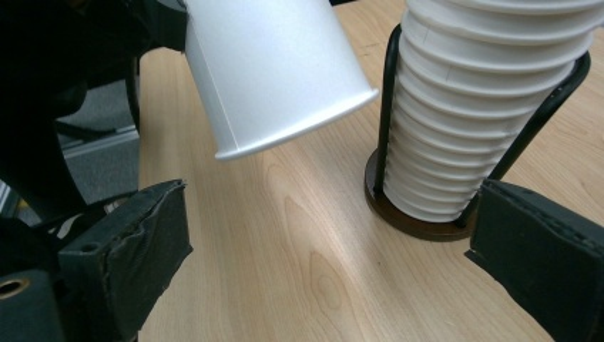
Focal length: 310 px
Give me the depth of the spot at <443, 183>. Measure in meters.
roughly 0.20 m
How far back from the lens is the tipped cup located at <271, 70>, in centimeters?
roughly 12 cm
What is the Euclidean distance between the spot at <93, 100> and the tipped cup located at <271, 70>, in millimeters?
roughly 1524 mm
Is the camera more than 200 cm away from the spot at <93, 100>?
no
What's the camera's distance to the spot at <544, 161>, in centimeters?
roughly 27 cm
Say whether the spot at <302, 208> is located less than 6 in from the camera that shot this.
no
